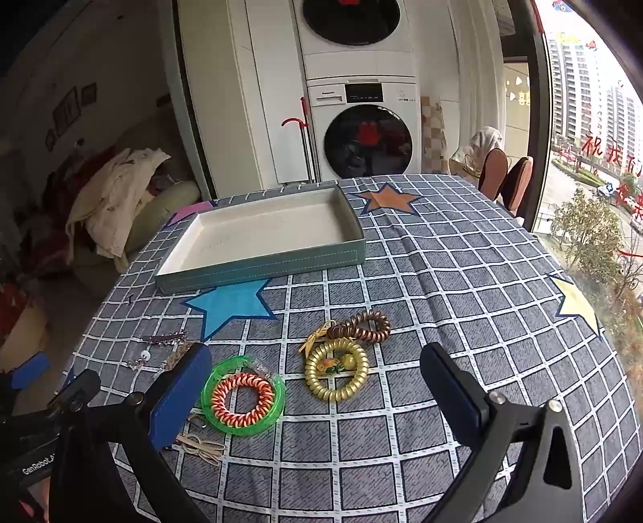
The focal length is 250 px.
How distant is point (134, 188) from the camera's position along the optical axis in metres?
0.904

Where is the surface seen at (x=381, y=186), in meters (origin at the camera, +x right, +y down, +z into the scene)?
(0.148, -0.195, 0.507)

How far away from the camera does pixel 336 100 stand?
1.062m

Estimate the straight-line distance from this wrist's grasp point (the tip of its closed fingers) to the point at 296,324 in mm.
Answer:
121

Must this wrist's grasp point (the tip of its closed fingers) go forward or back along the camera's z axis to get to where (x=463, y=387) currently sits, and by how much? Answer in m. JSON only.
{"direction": "back", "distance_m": 0.062}

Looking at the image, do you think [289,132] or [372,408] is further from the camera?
[289,132]

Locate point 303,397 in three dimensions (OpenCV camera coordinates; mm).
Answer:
(-9, 100, 184)

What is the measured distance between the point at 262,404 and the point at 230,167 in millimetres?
1162

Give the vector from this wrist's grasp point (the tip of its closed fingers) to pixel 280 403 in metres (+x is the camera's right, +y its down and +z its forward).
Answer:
(-0.028, 0.064, 0.046)

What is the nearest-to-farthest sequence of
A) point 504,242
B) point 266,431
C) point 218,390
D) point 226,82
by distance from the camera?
point 266,431
point 218,390
point 504,242
point 226,82

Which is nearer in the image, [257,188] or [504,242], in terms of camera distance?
[504,242]

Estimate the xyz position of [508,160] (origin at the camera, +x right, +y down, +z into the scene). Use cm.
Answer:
(77.9, -46.1, 68.6)

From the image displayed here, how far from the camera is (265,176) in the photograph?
119.2 cm

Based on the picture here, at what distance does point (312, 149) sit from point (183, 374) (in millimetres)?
1260

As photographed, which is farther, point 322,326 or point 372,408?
point 322,326

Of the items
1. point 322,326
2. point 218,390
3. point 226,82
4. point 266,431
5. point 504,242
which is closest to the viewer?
point 266,431

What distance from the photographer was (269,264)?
0.968ft

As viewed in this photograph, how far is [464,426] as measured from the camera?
0.059m

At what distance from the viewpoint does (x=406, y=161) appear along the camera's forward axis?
4.061 ft

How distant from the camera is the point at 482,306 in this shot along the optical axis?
22.3 cm

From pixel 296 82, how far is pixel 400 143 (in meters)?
0.664

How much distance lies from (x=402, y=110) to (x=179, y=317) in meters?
1.374

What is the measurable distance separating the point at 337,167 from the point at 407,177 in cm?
85.8

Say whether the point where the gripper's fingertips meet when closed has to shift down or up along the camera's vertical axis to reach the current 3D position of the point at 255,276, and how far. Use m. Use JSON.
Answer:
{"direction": "up", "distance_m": 0.034}

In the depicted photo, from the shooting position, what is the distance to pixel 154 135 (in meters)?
1.172

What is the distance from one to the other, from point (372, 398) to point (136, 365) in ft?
0.848

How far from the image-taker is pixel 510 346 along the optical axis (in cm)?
17.7
